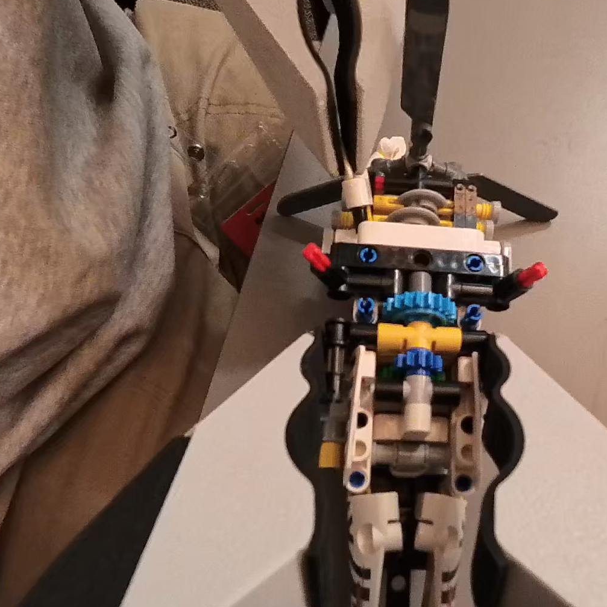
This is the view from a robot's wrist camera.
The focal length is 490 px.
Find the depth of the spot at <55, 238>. approx. 0.234 metres
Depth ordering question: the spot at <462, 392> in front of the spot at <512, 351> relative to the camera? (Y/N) N
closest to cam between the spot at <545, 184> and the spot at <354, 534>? the spot at <354, 534>
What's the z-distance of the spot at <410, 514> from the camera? approx. 0.134 metres
